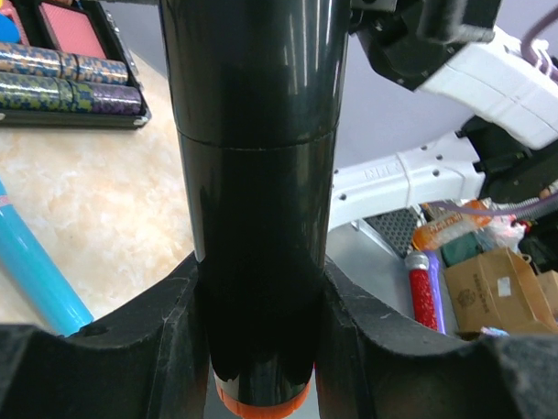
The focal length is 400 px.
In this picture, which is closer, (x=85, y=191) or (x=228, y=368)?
(x=228, y=368)

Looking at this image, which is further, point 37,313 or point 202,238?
point 37,313

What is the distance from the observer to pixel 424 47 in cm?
24.5

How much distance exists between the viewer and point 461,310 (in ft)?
8.874

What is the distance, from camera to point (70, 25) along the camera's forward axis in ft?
1.714

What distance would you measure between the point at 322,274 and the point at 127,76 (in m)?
0.505

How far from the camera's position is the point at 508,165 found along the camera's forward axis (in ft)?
1.324

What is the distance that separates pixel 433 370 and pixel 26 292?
0.387m

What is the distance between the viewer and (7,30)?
442 millimetres

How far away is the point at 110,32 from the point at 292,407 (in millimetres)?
582

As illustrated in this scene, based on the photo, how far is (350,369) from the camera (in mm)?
74

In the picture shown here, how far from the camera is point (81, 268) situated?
1.312 feet

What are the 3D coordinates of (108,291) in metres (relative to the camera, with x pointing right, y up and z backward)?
(-0.180, -0.086, -0.410)

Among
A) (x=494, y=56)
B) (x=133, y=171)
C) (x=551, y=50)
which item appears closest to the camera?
(x=494, y=56)

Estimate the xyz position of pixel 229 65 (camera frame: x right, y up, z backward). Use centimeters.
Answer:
(-0.8, 2.4, -6.6)

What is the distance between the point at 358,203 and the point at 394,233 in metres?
0.491

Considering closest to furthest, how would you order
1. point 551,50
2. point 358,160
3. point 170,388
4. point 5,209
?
point 170,388 < point 5,209 < point 551,50 < point 358,160

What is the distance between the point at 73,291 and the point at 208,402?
0.612ft

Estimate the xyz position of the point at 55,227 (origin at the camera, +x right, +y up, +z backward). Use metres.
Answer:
(-0.233, -0.019, -0.400)

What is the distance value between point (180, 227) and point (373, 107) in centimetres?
40.0

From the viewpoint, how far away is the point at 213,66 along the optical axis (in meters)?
0.067

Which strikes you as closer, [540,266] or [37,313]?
[37,313]

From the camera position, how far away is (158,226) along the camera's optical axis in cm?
49.3
